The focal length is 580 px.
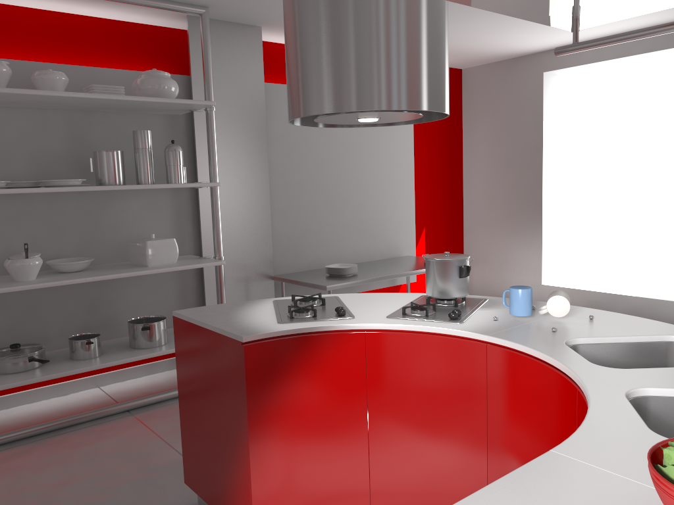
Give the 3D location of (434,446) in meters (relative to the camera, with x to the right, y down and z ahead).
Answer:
(0.36, 0.71, 2.14)

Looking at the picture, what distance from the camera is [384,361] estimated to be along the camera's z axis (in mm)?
2170

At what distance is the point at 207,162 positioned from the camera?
4231 millimetres

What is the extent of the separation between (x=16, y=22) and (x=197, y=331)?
273cm

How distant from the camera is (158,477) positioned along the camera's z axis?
286 centimetres

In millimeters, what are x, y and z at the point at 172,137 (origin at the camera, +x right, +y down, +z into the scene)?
(-1165, -812, 4125)

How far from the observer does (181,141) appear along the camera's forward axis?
4.17 metres

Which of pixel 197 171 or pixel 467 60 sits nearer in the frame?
pixel 197 171

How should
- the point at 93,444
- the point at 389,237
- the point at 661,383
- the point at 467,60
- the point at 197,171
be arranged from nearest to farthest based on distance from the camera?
the point at 661,383 → the point at 93,444 → the point at 197,171 → the point at 389,237 → the point at 467,60

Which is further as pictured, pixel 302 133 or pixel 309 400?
pixel 302 133

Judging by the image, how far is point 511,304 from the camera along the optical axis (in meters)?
2.14

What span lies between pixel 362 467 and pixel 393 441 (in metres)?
0.16

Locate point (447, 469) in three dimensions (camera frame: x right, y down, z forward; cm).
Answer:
(40, 79, 212)

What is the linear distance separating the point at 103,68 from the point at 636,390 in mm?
3618

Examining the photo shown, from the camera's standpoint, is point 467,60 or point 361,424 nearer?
point 361,424

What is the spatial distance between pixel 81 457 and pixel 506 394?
2341 mm

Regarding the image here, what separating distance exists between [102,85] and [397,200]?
9.62 ft

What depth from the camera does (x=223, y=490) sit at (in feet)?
7.53

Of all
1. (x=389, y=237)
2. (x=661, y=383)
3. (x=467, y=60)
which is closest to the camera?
(x=661, y=383)

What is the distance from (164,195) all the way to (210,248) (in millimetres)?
501

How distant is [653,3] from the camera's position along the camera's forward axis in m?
0.77

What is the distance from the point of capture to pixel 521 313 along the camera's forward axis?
2113mm

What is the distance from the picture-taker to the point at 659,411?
1.42 m
